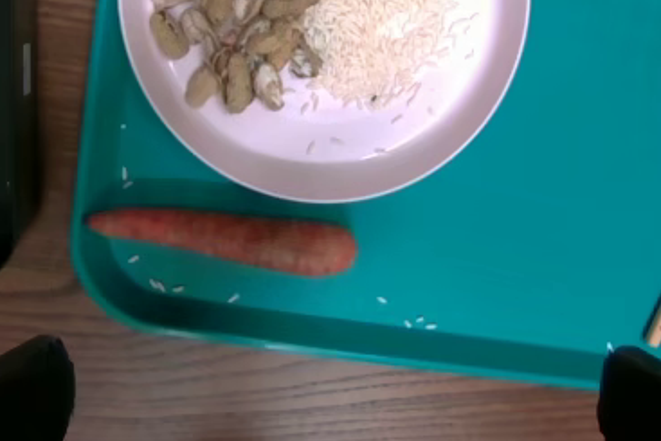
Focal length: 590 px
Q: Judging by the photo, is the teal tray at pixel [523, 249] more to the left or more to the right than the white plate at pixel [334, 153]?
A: right
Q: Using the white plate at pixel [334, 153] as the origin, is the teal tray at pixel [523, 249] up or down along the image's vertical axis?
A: down
